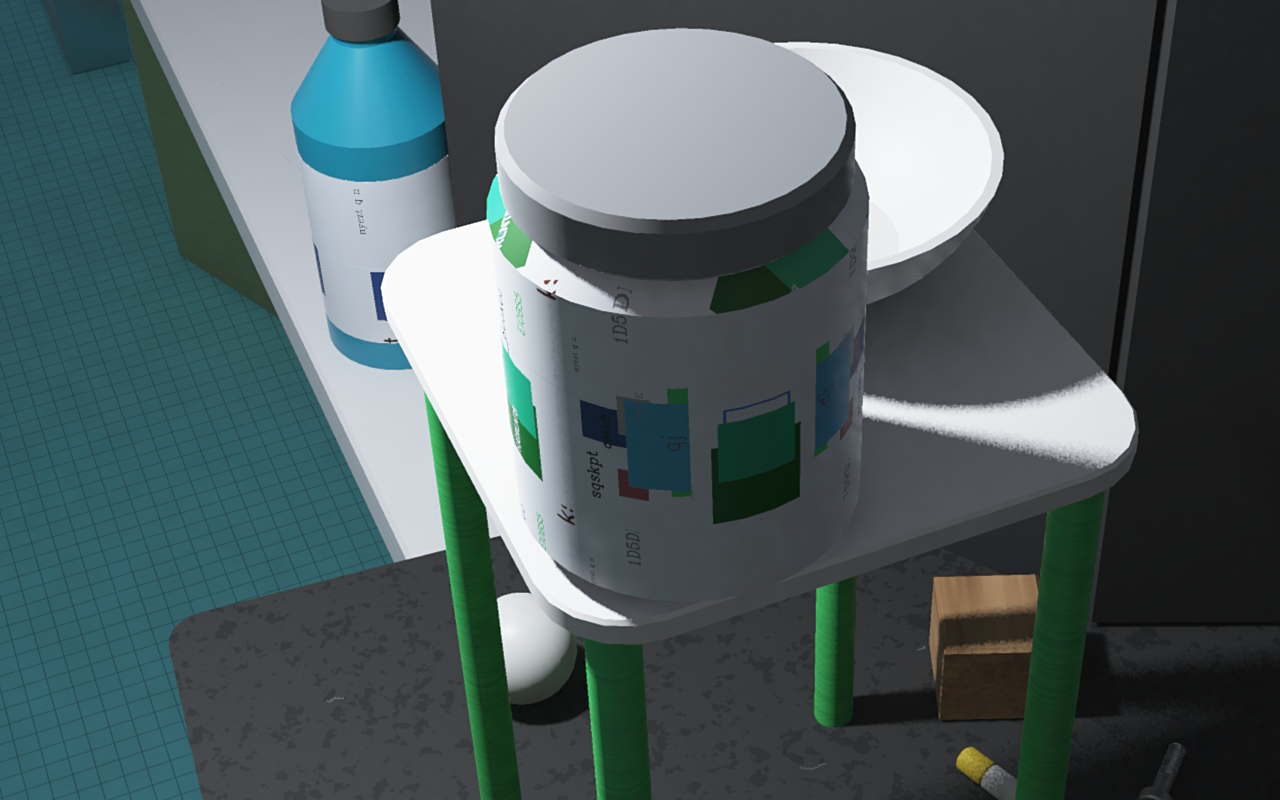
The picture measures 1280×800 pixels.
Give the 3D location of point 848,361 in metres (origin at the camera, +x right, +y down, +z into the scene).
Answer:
(0.044, -0.008, 0.460)

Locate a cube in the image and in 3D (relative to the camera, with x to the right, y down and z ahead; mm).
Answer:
(982, 644), at (118, 84, 746)

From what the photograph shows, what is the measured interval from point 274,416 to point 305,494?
12.3 centimetres

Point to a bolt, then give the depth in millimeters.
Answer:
(1165, 775), 736 millimeters

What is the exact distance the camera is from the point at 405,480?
879 mm

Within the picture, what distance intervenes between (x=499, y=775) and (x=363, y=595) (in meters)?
0.14

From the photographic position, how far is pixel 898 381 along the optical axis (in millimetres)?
541

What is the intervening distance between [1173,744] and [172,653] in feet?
1.20

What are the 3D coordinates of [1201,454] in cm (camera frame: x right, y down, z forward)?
(19.3, 1.9, 74.2)

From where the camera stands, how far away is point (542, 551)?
19.71 inches

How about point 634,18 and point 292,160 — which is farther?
point 292,160

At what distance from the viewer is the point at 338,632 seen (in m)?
0.81

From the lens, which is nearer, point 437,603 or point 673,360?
point 673,360

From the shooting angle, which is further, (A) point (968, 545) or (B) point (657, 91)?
(A) point (968, 545)

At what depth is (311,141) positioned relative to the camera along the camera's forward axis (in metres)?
0.87

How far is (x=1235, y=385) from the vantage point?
0.72m

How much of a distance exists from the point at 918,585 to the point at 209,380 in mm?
1476

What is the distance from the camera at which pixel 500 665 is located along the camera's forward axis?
0.68 m

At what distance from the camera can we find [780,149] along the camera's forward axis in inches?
17.05
